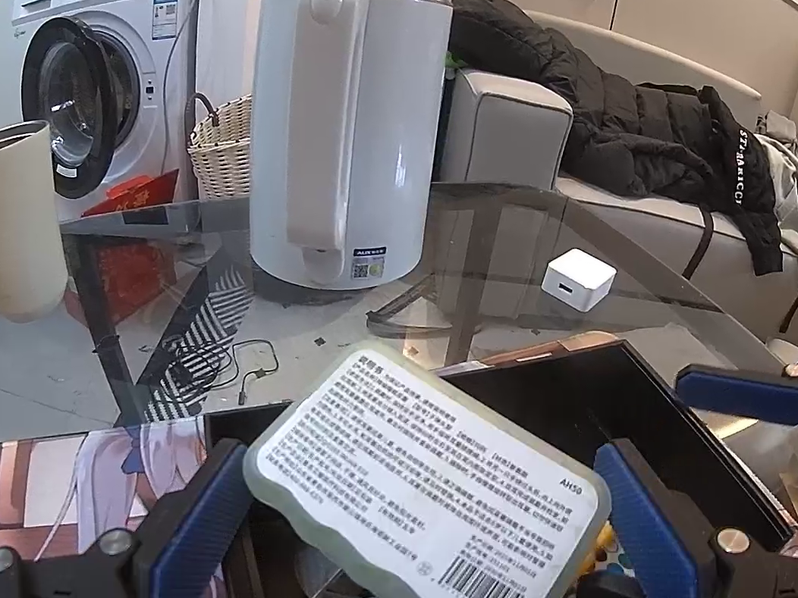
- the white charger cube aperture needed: 5.2 cm
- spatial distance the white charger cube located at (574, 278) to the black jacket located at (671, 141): 89.9 cm
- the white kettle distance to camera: 19.4 cm
